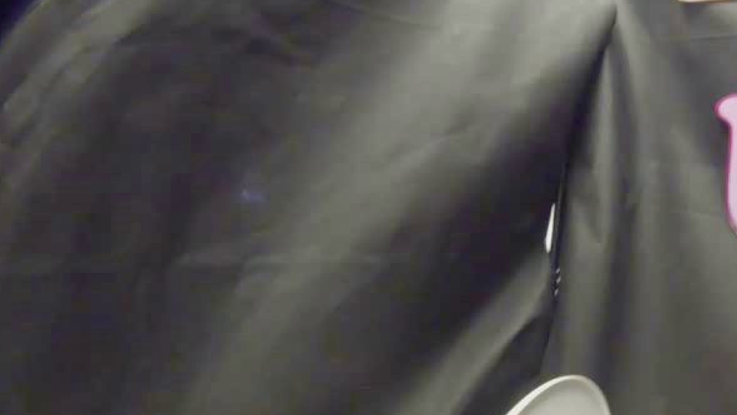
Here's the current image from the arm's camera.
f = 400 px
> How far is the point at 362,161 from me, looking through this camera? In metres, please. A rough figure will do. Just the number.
0.66
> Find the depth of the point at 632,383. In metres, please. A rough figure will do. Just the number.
0.51
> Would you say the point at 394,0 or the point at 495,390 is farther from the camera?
point at 394,0
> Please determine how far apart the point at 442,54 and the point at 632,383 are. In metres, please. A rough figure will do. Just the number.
0.78
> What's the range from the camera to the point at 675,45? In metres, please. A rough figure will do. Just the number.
0.58
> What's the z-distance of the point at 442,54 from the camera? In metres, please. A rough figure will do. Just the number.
0.72
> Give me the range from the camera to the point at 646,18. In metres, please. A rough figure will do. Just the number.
0.65
